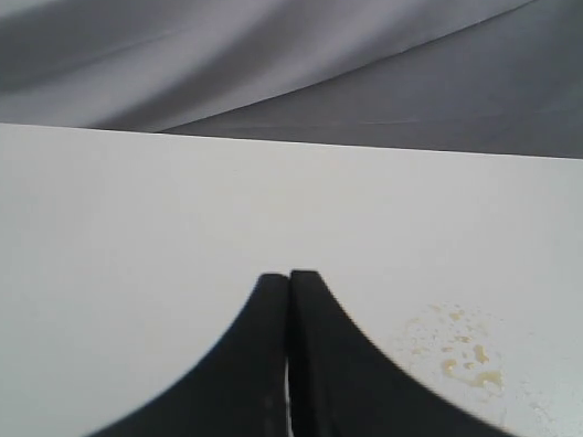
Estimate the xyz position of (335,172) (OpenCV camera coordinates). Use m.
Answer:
(0.050, -0.052, 0.615)

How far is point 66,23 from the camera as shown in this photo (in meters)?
1.038

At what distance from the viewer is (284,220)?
1.726ft

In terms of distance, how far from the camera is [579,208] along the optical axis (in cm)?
56.7

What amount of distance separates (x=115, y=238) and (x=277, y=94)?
27.60 inches

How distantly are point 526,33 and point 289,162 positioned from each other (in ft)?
2.298

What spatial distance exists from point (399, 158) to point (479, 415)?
1.201 ft

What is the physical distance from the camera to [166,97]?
3.653 ft

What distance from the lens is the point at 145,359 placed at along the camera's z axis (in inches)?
14.61

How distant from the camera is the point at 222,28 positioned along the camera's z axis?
104.0 cm

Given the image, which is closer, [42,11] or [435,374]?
[435,374]

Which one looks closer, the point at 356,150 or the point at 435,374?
the point at 435,374

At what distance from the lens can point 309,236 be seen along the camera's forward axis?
0.504 m

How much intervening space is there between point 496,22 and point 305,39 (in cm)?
37.3

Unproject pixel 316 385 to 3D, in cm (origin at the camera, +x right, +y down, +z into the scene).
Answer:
(0.3, 2.2, 7.4)

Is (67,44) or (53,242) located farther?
(67,44)

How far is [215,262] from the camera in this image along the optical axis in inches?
18.34
